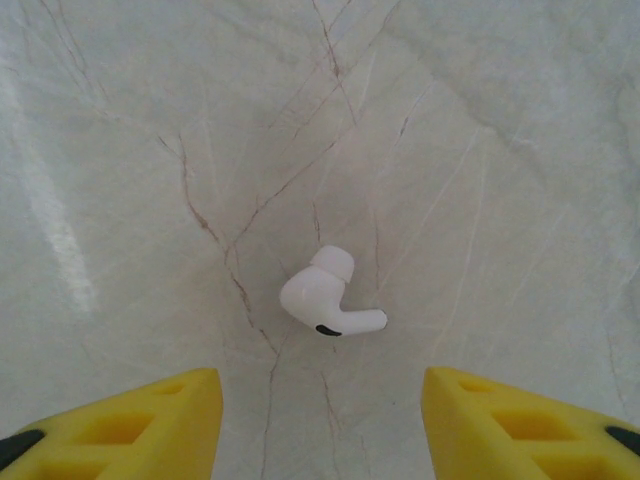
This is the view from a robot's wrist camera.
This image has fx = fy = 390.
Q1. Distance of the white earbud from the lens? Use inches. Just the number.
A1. 4.1

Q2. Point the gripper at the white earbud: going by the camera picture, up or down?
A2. up

